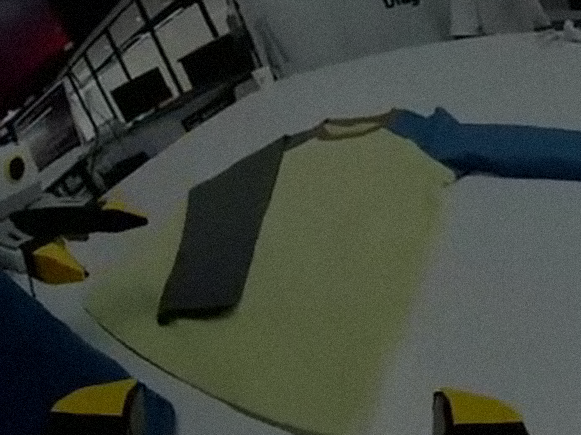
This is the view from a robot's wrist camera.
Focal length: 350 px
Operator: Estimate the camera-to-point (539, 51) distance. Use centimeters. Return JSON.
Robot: {"result_cm": 59.5}
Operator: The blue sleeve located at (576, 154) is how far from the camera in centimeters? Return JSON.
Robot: {"result_cm": 24.7}
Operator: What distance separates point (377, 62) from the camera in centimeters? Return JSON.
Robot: {"result_cm": 99.1}
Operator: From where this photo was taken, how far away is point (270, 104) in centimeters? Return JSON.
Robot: {"result_cm": 97.6}
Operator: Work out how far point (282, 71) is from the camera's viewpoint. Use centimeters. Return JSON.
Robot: {"result_cm": 285.1}
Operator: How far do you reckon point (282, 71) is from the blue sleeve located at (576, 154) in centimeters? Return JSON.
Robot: {"result_cm": 288.7}
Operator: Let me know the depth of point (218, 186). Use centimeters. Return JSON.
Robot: {"result_cm": 51.3}
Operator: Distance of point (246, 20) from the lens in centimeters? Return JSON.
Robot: {"result_cm": 254.3}
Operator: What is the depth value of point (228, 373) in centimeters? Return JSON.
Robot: {"result_cm": 21.7}
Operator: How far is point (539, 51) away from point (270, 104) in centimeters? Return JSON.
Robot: {"result_cm": 74.3}
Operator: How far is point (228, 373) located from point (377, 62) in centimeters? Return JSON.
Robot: {"result_cm": 101.8}
